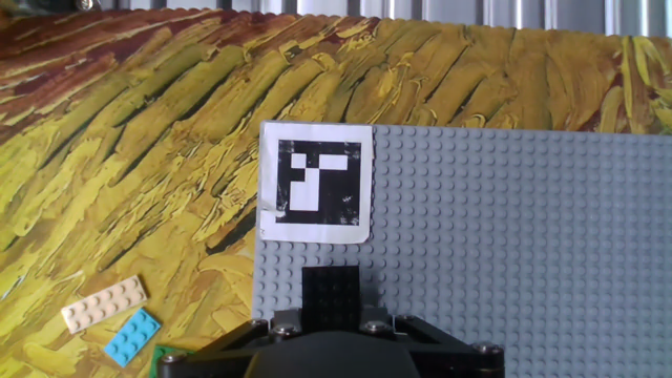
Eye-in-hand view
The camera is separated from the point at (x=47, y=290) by 27.9cm.
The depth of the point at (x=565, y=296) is 28.5cm.
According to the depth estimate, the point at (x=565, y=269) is 28.6cm from the camera.
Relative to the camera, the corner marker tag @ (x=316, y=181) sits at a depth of 28.3cm.
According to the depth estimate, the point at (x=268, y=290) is 28.1cm from the camera.
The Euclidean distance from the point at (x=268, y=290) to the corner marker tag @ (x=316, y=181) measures 7.1cm.
